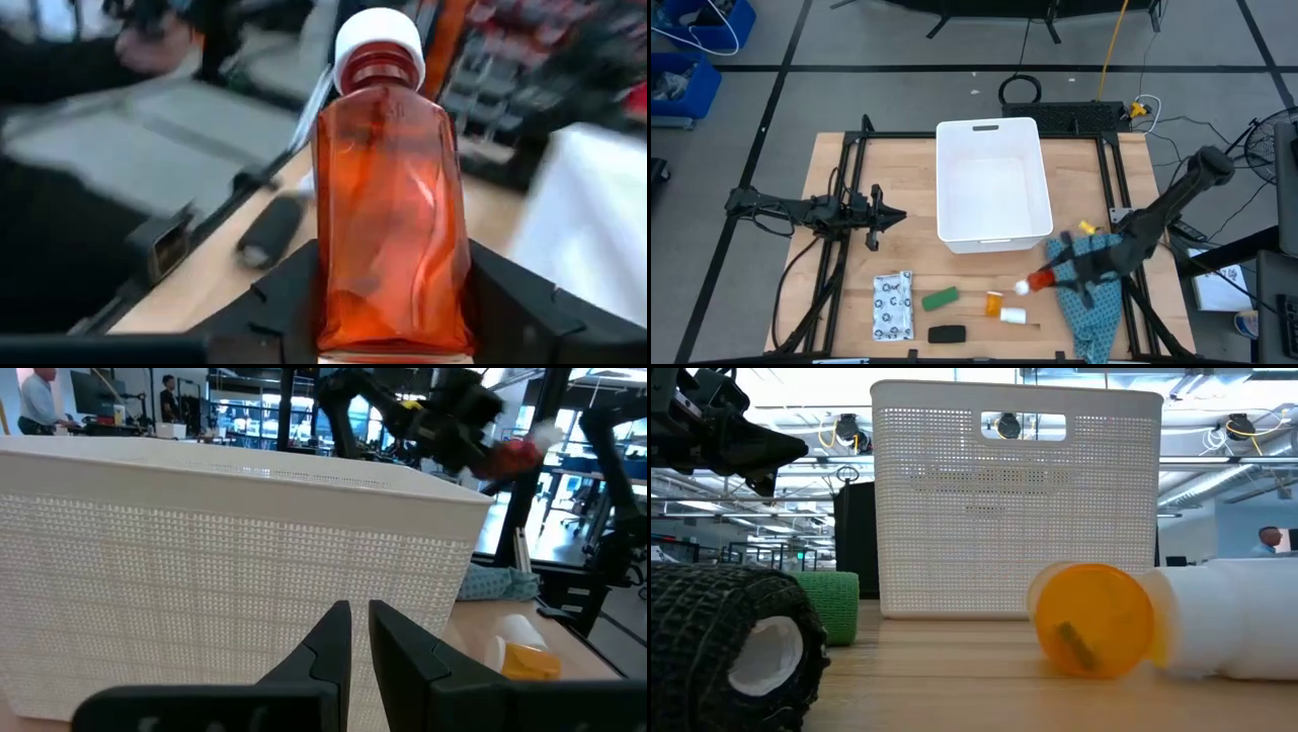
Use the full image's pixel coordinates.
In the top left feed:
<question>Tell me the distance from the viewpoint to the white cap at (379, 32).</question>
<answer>Estimated at 11.3 cm.</answer>
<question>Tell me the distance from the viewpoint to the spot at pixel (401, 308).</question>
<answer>Estimated at 7.6 cm.</answer>
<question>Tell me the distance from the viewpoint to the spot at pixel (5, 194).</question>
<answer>Estimated at 65.4 cm.</answer>
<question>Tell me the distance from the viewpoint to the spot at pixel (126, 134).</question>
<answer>Estimated at 224.7 cm.</answer>
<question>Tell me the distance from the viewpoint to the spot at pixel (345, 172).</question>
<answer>Estimated at 9.2 cm.</answer>
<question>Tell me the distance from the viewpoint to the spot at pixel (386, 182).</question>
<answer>Estimated at 8.8 cm.</answer>
